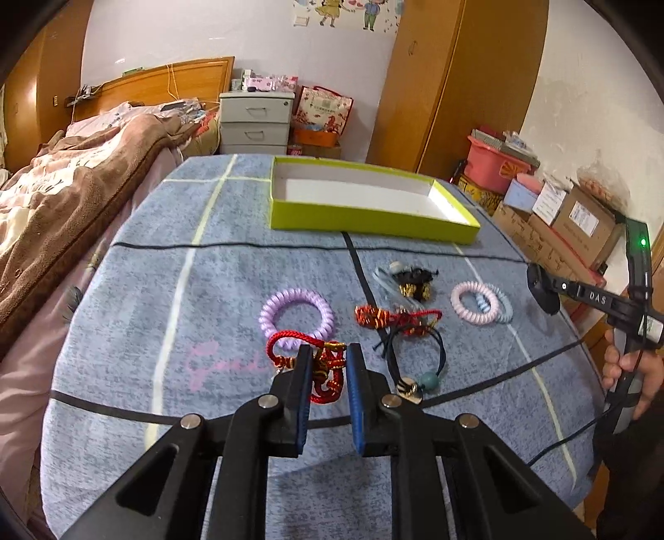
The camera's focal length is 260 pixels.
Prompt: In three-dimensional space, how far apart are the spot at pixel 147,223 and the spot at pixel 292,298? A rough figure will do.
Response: ~0.20 meters

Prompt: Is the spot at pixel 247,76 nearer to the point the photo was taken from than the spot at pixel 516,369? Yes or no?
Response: no

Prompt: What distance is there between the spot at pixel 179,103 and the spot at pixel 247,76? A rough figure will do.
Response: ~0.48 meters

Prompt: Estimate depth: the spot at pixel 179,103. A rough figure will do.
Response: ~1.04 meters

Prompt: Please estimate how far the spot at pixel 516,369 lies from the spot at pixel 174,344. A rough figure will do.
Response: ~0.28 meters

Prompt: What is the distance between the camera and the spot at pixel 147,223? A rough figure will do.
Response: ~0.23 meters

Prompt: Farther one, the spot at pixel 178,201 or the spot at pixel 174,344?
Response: the spot at pixel 178,201

